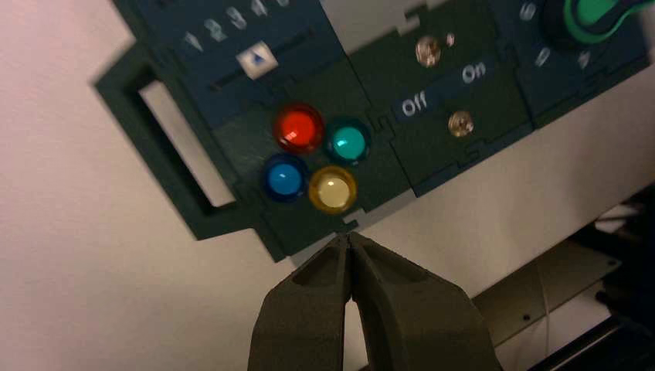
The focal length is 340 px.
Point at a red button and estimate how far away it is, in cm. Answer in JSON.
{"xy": [298, 128], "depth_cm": 21.0}
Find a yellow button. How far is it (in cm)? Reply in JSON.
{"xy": [332, 191], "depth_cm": 22.1}
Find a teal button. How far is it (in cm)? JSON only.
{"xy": [347, 142], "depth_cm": 21.5}
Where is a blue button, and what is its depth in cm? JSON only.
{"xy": [284, 178], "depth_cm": 21.5}
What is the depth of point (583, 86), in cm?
23.7
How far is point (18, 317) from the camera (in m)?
0.306
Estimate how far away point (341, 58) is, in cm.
21.4
